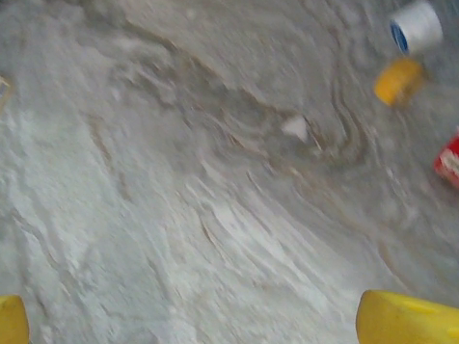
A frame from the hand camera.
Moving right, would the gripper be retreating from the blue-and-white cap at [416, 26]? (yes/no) No
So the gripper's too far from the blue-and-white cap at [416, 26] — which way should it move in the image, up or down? Up
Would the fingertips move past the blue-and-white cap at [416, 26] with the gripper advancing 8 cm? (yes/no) No
